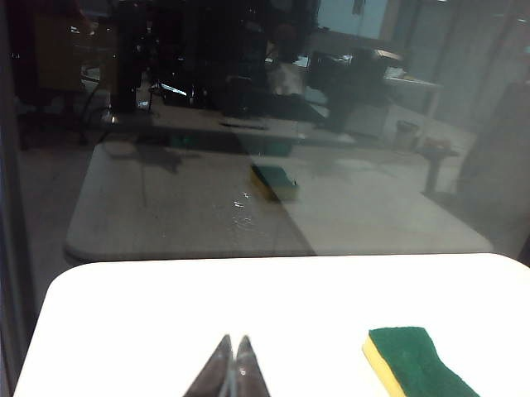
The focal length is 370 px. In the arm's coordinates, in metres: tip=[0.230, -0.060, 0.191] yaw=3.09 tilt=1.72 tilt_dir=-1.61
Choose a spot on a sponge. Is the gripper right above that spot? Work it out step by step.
Sponge: at (419, 361)
Spot straight below the gripper: below the image
Error right in the image ≈ 0.173 m
Error up in the image ≈ 0.214 m
Image right, in the arm's axes = (cos(yaw), sin(yaw)) = (cos(3.09), sin(3.09)) = (-0.999, 0.052)
Image up, in the arm's axes = (-sin(yaw), cos(yaw)) = (-0.052, -0.999)
Move = error right × image right + error up × image up = 0.173 × (-0.999, 0.052) + 0.214 × (-0.052, -0.999) = (-0.184, -0.205) m
Target = tip + move = (0.230, -0.060) + (-0.184, -0.205) = (0.046, -0.265) m
Length of the move = √((-0.184)² + (-0.205)²) = 0.275 m
Lined up (within 0.02 m)? 0.275 ≥ 0.02, so no
